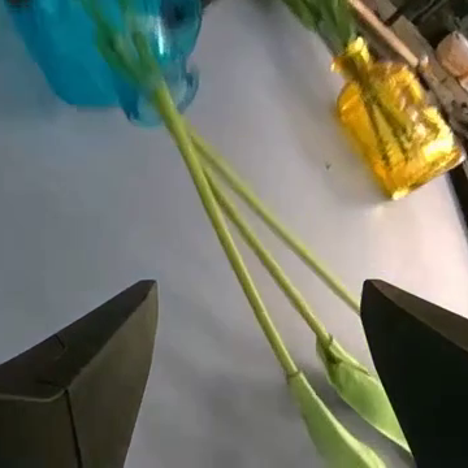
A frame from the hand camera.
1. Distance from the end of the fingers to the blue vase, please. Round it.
about 12 centimetres
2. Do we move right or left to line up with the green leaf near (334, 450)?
right
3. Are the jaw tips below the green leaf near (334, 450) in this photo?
no
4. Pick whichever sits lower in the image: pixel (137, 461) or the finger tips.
pixel (137, 461)
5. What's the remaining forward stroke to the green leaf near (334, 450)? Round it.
about 2 centimetres
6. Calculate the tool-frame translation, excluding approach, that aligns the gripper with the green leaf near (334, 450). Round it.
right 3 centimetres, then down 8 centimetres
